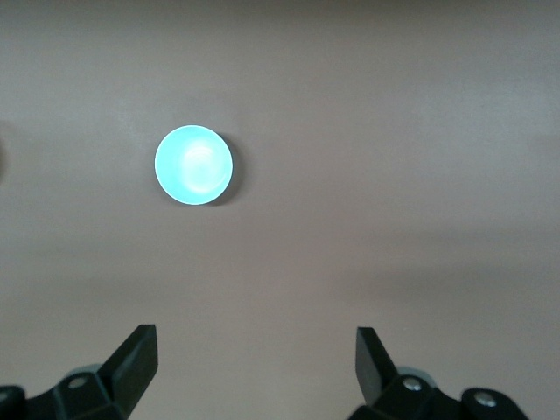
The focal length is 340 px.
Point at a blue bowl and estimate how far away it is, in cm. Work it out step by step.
Location: (194, 164)
Endpoints: (154, 164), (233, 164)
Apparent span = 233 - 154 = 79 px
True span ≈ 12.1 cm
Depth = focal length * true span / apparent span = 340 * 12.1 / 79 = 52.1 cm
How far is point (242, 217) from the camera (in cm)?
56.3
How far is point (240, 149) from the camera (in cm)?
55.0
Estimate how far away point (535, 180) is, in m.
0.536
